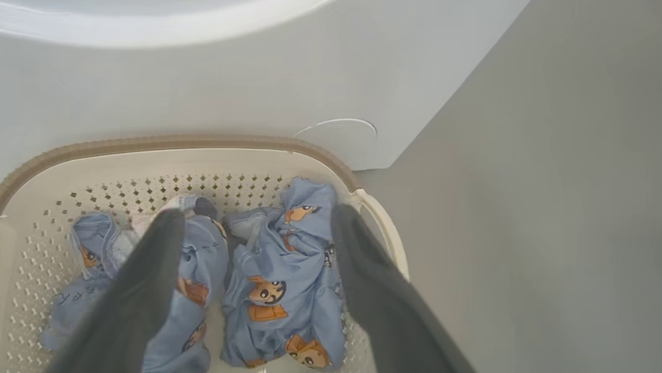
closer to viewer the washing machine at (160, 72) vs the clothes at (284, 281): The washing machine
farther from camera (the point at (626, 105) vs the point at (19, 229)): The point at (626, 105)
camera proximity the point at (618, 311) vs the point at (253, 39): The point at (253, 39)
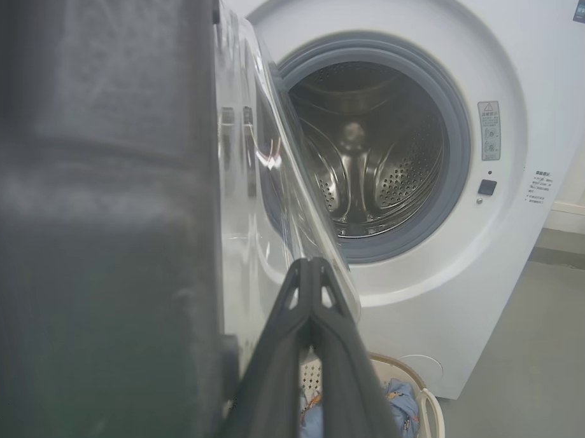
closer to viewer the point at (487, 36) vs the point at (482, 281): The point at (487, 36)
farther from camera (the point at (517, 238) vs the point at (564, 101)): The point at (517, 238)
camera proximity the point at (551, 360) vs the point at (434, 23): The point at (434, 23)
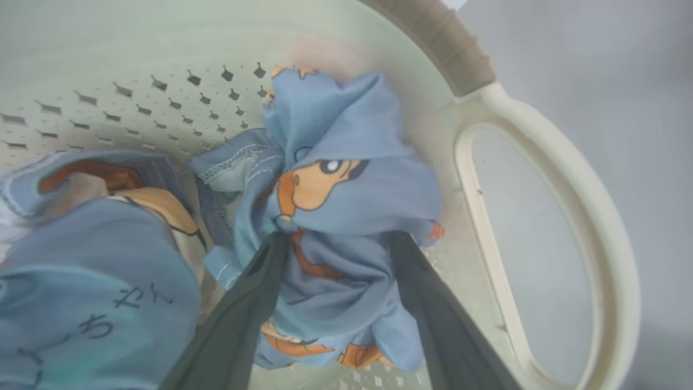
closer to viewer the clothes at (351, 157) vs the point at (584, 41): The clothes at (351, 157)
farther from camera (the point at (580, 285) vs the point at (522, 117)): The point at (580, 285)
camera proximity the point at (570, 210) vs the point at (160, 212): The point at (570, 210)
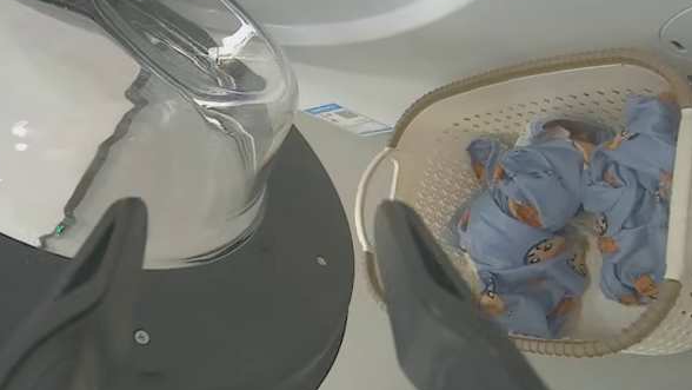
closer to viewer the point at (250, 291) vs the point at (113, 119): The point at (113, 119)
farther from camera (the point at (187, 279) vs the point at (466, 52)): The point at (466, 52)
camera proximity the point at (226, 335) vs the point at (612, 262): The point at (226, 335)
